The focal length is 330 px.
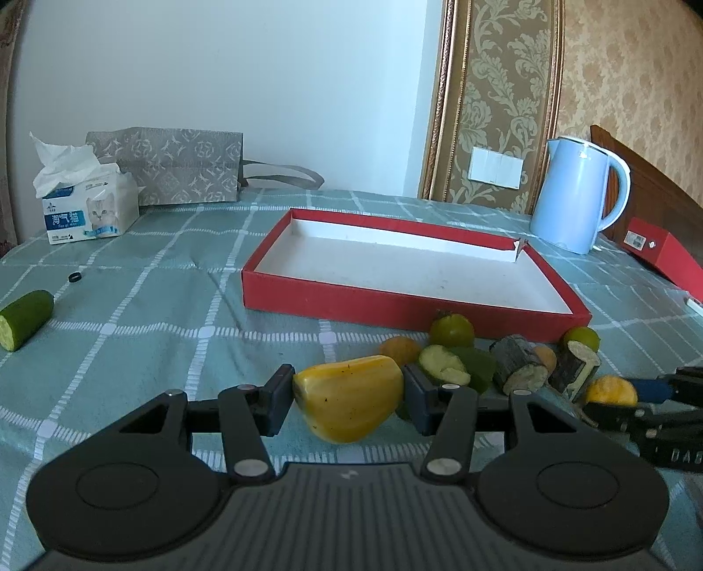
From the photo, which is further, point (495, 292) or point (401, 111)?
point (401, 111)

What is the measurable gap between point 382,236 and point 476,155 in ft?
1.733

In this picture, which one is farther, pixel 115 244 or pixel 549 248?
pixel 549 248

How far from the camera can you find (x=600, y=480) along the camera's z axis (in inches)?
1.73

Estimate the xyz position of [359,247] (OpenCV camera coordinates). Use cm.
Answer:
(1.3, -5.5, 39.9)

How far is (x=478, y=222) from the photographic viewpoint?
1.976 ft

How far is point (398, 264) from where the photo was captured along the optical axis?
36.9cm

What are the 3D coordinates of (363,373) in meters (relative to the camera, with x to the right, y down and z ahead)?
(0.006, 0.033, 0.133)

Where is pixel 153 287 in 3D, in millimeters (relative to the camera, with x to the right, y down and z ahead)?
(-182, -5, 268)

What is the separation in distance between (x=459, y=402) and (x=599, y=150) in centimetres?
68.9

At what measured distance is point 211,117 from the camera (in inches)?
26.74

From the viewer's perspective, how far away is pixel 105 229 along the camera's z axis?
0.348 metres

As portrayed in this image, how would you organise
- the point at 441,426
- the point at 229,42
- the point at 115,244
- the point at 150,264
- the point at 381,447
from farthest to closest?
the point at 229,42
the point at 115,244
the point at 150,264
the point at 381,447
the point at 441,426

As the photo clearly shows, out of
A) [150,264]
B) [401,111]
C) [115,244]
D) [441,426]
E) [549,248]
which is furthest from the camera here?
[401,111]

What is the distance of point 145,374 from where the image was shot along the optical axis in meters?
0.181

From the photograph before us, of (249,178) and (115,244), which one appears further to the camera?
(249,178)

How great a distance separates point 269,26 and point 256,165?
1.308 feet

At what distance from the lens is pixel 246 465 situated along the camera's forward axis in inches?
2.40

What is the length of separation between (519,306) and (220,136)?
1.598 feet

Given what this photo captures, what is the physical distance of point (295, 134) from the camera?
74.4 centimetres

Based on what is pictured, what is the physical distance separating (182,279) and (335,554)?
298mm

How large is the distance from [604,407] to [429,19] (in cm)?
90.6

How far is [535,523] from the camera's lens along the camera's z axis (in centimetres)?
3.9
